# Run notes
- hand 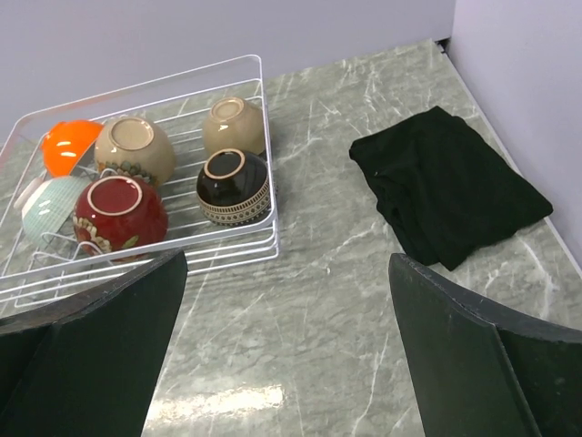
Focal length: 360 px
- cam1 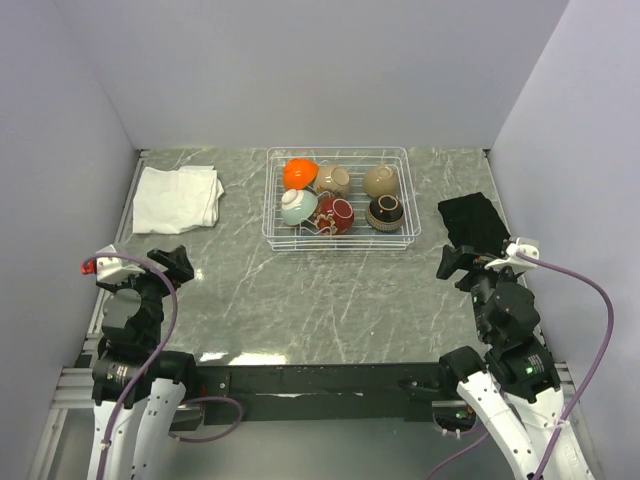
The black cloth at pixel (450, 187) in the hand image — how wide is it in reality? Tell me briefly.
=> Roughly 16.7cm.
